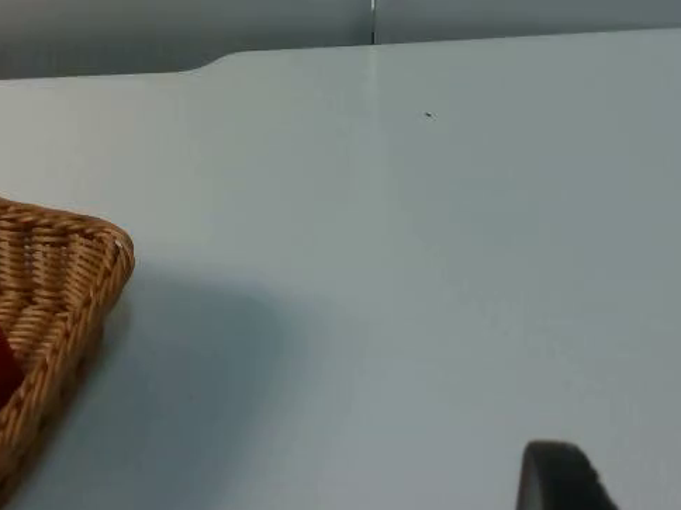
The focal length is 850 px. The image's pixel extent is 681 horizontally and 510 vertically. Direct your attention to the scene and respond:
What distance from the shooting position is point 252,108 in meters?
0.72

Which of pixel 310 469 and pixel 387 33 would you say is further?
pixel 387 33

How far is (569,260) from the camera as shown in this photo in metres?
0.58

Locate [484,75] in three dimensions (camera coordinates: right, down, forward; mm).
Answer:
(126, -158, 757)

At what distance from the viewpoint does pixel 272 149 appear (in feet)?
2.23

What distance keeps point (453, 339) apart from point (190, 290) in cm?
17.6

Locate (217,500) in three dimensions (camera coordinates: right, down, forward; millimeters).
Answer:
(-65, 131, 454)

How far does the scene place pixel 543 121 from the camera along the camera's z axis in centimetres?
70.5

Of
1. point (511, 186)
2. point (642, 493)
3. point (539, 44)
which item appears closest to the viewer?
point (642, 493)

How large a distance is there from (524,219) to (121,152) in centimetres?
31.5

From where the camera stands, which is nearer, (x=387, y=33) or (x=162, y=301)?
(x=162, y=301)

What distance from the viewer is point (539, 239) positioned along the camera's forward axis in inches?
23.66

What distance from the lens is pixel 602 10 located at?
81.5cm

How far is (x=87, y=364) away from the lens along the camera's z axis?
20.25 inches

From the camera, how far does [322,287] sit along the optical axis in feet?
1.87

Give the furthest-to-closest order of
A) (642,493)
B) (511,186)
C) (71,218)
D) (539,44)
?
(539,44) > (511,186) > (71,218) > (642,493)

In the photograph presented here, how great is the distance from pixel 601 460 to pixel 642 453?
24 mm

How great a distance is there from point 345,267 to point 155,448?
0.18 meters

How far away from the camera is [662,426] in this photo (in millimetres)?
486

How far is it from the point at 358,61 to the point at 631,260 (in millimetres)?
318

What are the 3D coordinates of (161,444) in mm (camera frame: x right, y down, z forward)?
(-101, 107, 480)

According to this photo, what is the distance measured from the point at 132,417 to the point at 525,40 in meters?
0.51
